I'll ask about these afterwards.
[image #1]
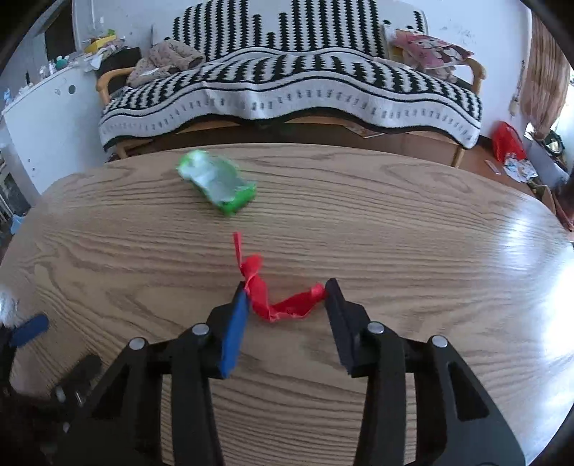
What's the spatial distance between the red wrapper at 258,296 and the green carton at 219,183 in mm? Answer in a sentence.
A straight line from the red wrapper at 258,296 to the green carton at 219,183 would be 97 mm long.
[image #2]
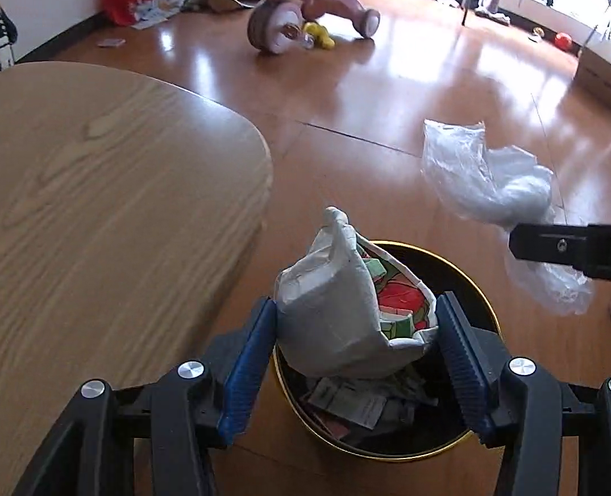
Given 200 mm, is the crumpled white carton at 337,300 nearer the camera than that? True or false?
True.
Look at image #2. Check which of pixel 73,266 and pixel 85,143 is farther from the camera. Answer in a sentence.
Comparing pixel 85,143 and pixel 73,266, the more distant object is pixel 85,143.
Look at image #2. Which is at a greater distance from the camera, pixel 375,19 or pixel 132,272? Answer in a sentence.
Of pixel 375,19 and pixel 132,272, the more distant from the viewpoint is pixel 375,19.
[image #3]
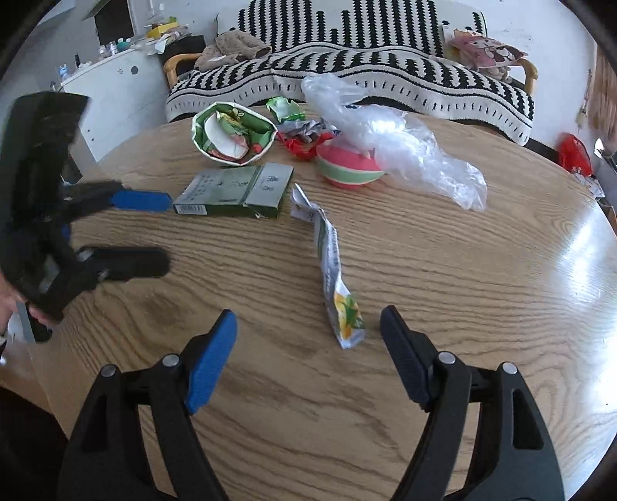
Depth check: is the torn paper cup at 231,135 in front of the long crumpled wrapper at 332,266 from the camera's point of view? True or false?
False.
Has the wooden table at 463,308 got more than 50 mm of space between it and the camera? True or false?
True.
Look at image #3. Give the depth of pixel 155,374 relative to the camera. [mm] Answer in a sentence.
The distance between the camera and pixel 155,374 comes out to 59 mm.
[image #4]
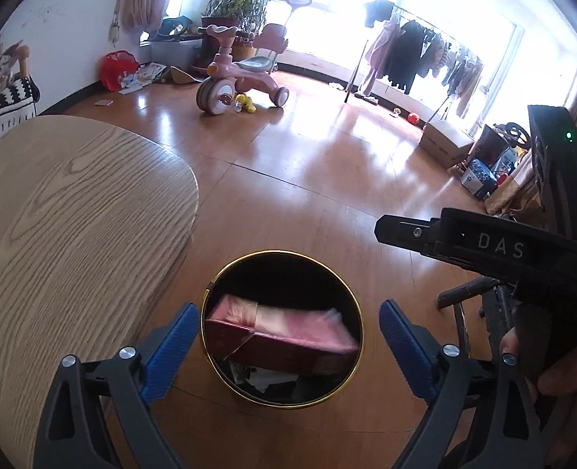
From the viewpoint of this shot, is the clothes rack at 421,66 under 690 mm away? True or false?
False.
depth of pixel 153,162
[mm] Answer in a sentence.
The depth at pixel 153,162 is 176 mm.
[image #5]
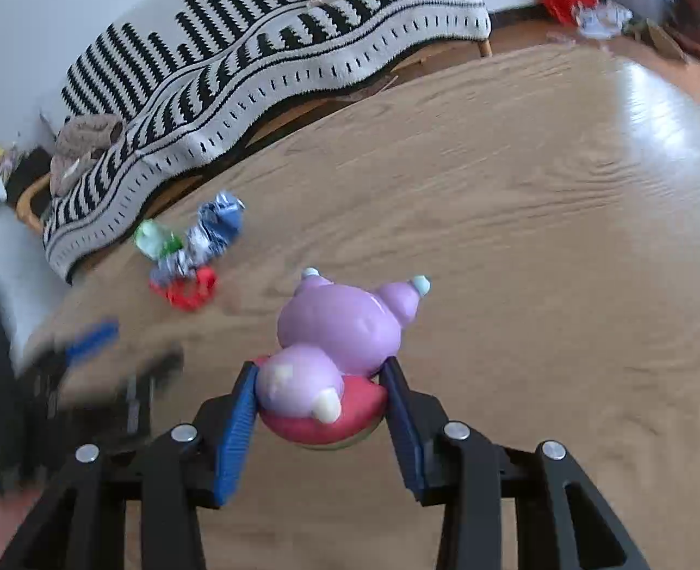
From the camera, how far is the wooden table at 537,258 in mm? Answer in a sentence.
The camera is separated from the wooden table at 537,258 by 160 mm.
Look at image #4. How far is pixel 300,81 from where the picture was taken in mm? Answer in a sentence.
Pixel 300,81 has a depth from the camera of 2205 mm.
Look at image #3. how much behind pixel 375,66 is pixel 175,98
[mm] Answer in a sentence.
Relative to pixel 375,66, pixel 175,98 is further back by 207 mm.
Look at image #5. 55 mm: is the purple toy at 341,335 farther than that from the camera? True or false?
True.
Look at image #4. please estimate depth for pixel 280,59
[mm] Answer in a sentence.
The distance between the camera and pixel 280,59 comes out to 2369 mm.
